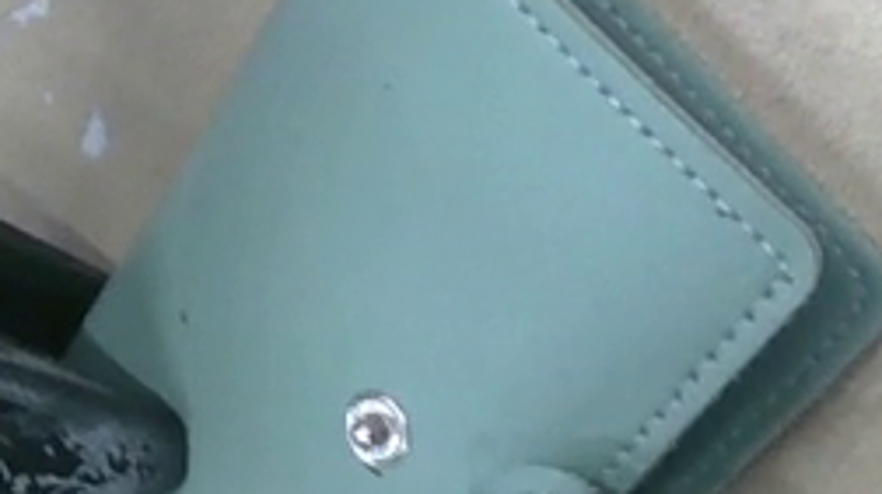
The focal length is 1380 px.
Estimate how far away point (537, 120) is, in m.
0.14
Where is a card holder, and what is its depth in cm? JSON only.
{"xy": [477, 268], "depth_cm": 14.9}
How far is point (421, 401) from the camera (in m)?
0.16
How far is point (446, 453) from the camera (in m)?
0.16
